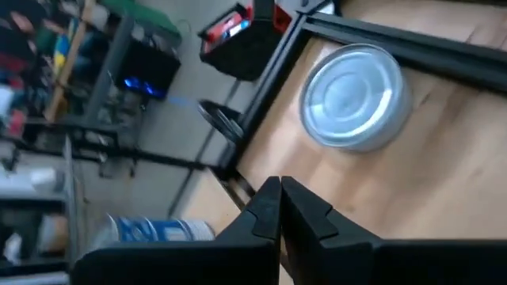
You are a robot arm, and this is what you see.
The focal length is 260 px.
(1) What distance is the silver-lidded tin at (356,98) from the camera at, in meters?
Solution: around 0.201m
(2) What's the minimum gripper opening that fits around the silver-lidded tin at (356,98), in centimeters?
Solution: around 8.7cm
